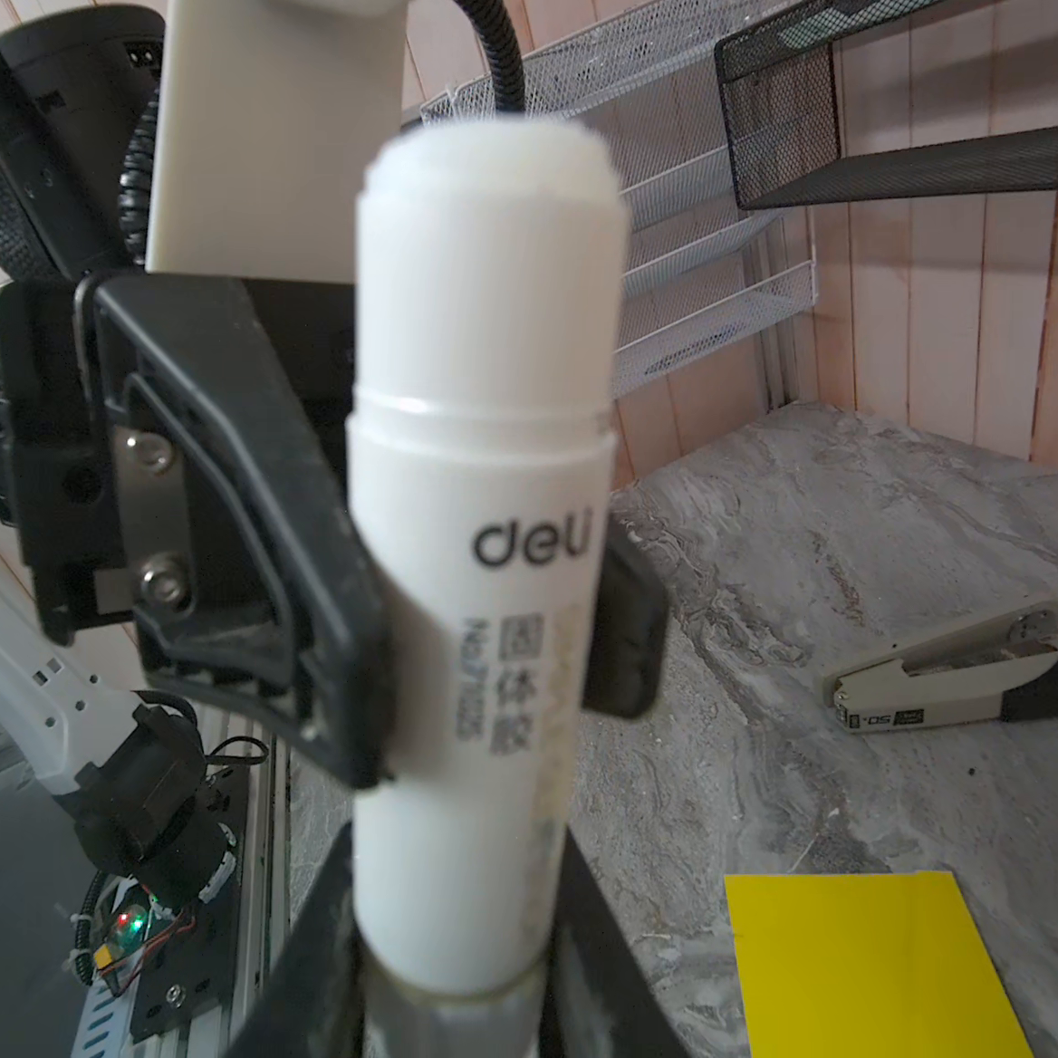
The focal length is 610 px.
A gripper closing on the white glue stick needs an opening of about 2.0 cm.
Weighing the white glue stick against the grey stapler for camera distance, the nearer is the white glue stick.
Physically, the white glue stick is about 7.6 cm in length.
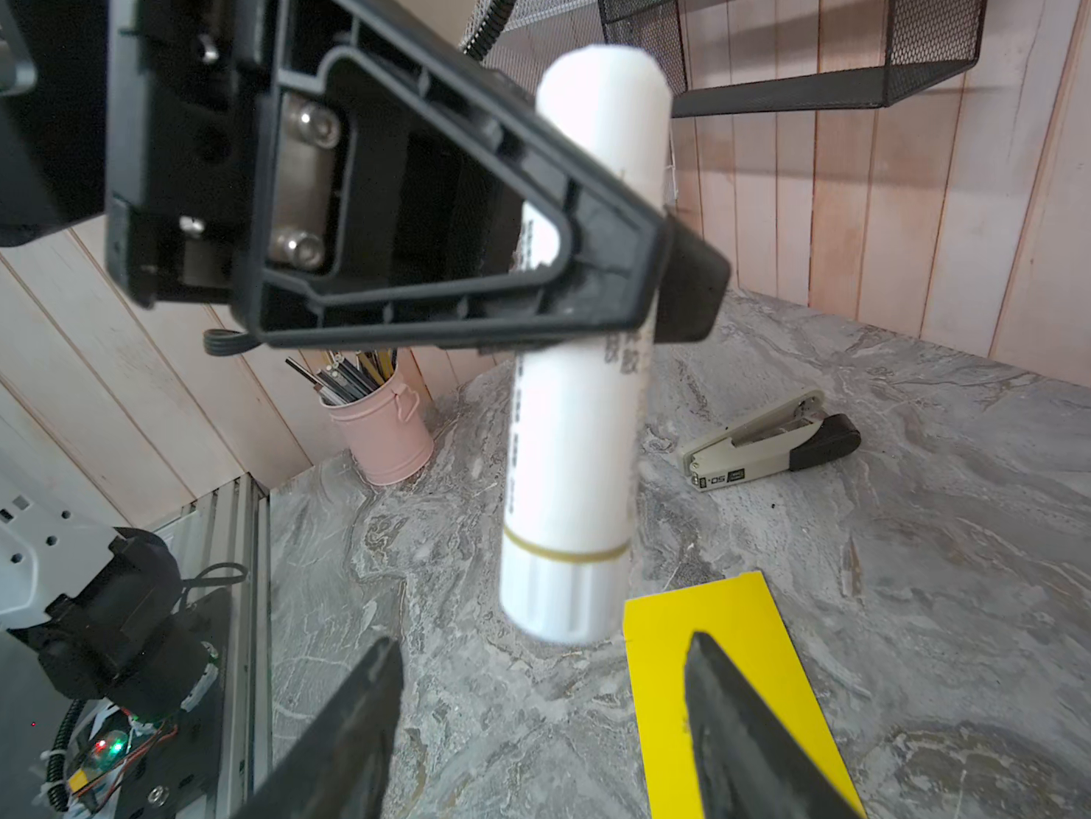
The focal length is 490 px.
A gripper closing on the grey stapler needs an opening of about 5.6 cm.
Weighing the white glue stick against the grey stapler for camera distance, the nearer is the white glue stick.
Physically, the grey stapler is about 15.0 cm in length.
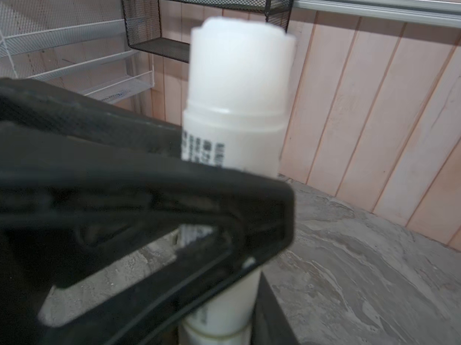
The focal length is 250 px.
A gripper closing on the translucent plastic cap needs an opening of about 2.2 cm.
